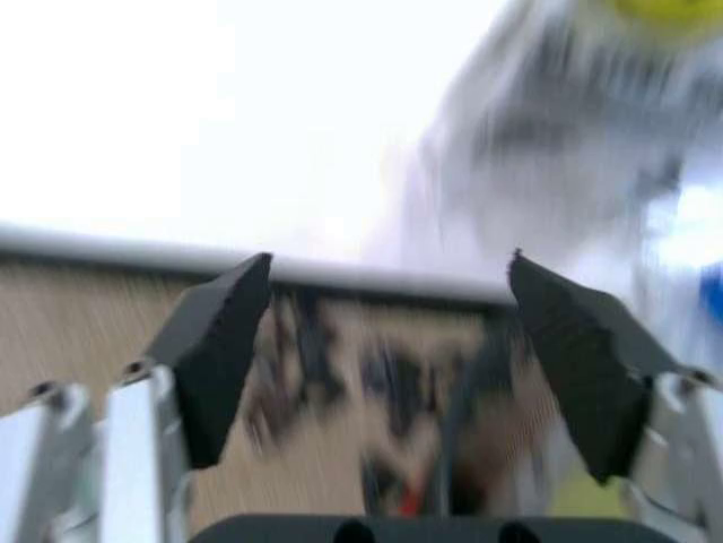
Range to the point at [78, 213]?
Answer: 42.5 centimetres.
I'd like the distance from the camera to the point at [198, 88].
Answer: 34.3 centimetres.
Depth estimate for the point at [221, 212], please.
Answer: 42.8 centimetres.
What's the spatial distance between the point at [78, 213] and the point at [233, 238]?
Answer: 17.6 centimetres.
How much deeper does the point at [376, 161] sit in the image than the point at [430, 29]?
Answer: 7.5 centimetres.
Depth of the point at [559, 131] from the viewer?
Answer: 34.6 centimetres.
